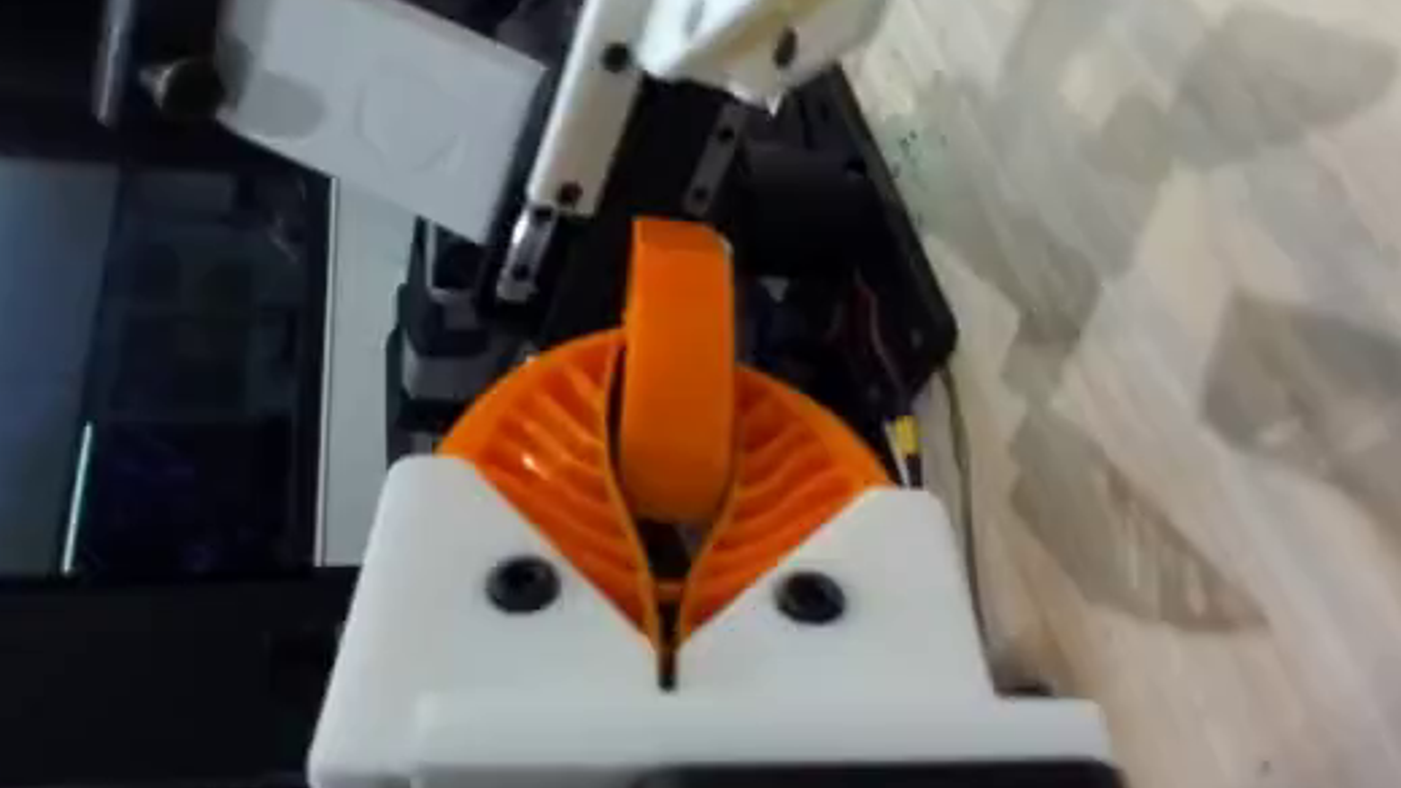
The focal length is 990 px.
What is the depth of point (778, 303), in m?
0.51
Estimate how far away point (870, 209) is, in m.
0.45
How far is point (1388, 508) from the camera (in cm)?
24.0
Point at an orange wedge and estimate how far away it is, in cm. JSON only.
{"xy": [678, 368], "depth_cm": 17.5}
